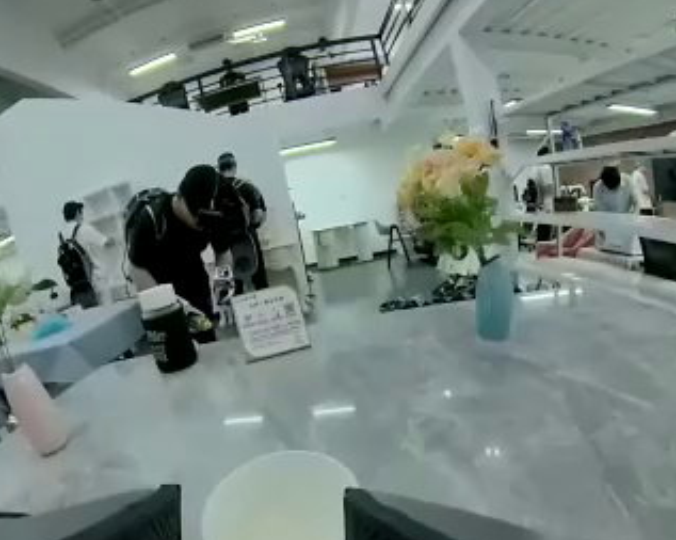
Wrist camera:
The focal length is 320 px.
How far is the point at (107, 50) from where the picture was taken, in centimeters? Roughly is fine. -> 453
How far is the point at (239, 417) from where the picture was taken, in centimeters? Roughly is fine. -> 36
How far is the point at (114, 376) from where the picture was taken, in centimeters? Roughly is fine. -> 52
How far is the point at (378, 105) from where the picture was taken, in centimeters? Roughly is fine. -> 494
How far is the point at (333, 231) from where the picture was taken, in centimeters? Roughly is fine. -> 533
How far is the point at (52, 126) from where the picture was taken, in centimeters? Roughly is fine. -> 293
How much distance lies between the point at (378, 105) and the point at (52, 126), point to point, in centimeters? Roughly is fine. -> 452
